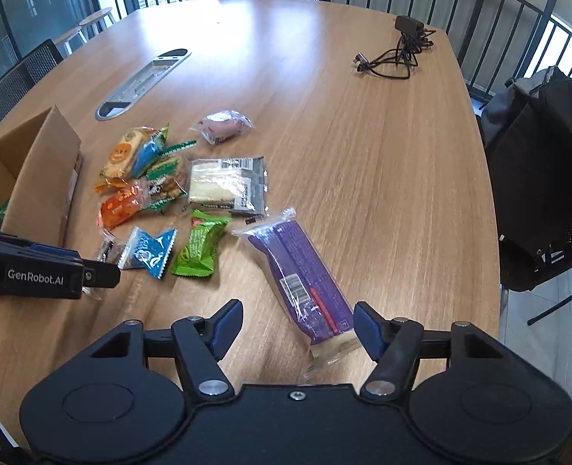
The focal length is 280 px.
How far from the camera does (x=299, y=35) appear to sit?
1.649ft

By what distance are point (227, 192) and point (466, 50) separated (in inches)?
67.19

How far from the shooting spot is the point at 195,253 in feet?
0.747

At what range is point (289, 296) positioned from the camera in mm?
203

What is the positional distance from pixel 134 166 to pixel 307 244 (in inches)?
8.73

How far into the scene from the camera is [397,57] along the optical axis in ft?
1.489

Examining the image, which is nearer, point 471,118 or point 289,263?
point 289,263

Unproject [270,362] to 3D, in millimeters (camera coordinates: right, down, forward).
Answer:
(-13, 101, 206)

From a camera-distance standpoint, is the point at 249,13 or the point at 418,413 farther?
the point at 249,13

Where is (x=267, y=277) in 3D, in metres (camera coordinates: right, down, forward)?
(-0.016, 0.038, 0.240)

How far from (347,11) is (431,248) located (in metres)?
0.741

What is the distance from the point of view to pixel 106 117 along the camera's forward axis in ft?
1.233

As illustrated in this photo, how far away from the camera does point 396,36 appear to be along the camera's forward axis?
1.740ft

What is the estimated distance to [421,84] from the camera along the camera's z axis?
410 mm

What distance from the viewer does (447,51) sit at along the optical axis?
1.675 ft

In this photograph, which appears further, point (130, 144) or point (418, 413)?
point (130, 144)

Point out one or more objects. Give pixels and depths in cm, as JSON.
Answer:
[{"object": "purple bar", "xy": [301, 275], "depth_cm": 21.2}]

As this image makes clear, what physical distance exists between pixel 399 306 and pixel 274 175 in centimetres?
18.1
